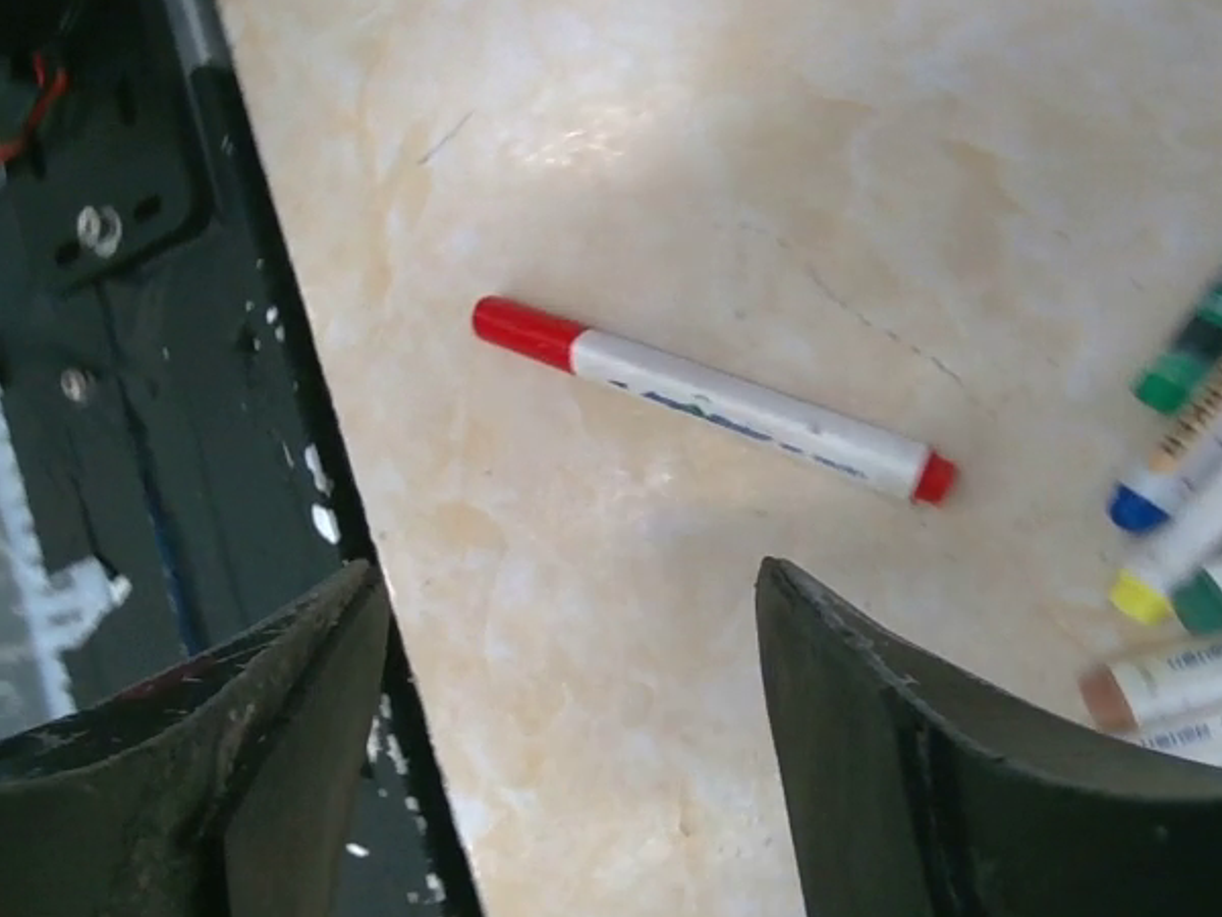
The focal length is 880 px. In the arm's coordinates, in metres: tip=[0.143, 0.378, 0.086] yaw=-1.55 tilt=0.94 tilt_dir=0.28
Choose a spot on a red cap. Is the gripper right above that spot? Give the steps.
Red cap: pixel (526, 331)
Going straight down, the gripper lands at: (676, 550)
Gap right in the image: about -0.037 m
Gap up in the image: about 0.055 m
Image right, in the arm's axes = (cos(yaw), sin(yaw)) = (cos(-1.55), sin(-1.55)) = (0.021, -1.000)
Image up, in the arm's axes = (-sin(yaw), cos(yaw)) = (1.000, 0.021)
Move = gap right * image right + gap up * image up = -0.037 * (0.021, -1.000) + 0.055 * (1.000, 0.021) = (0.054, 0.038) m
Goal = tip + move = (0.143, 0.378) + (0.054, 0.038) = (0.197, 0.416) m
Distance to move = sqrt(0.054^2 + 0.038^2) = 0.066 m
Lined up (within 0.02 m)? 0.066 >= 0.02, so no
